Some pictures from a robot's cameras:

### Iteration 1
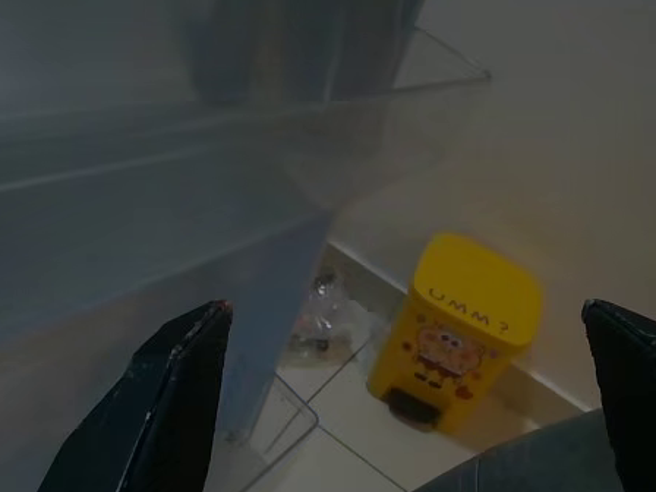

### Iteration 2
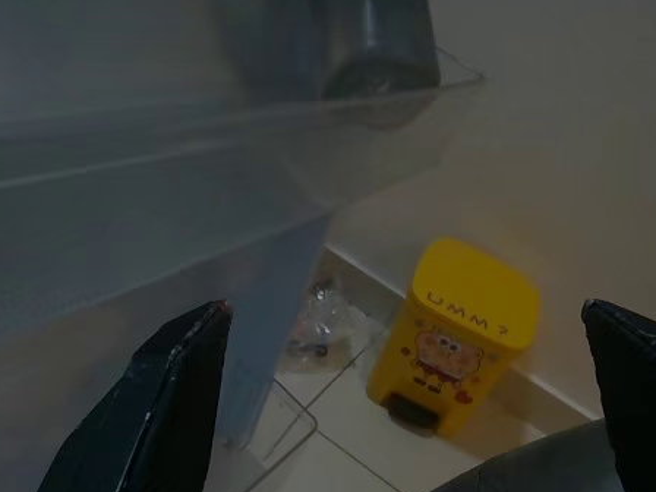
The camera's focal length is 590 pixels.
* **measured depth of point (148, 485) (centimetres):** 7
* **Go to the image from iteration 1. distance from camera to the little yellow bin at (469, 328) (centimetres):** 94
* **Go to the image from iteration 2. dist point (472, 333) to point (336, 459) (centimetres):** 31
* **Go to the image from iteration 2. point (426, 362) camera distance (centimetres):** 100
